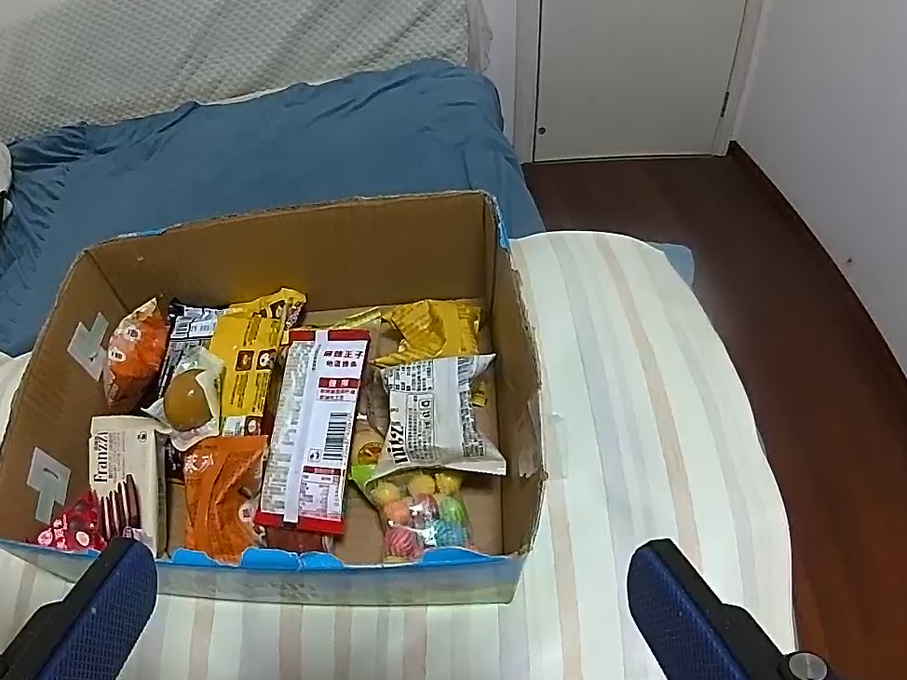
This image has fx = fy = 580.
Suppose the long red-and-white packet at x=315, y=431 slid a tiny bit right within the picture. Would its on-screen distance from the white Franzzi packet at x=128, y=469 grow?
yes
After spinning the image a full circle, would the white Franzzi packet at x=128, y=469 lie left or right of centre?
left
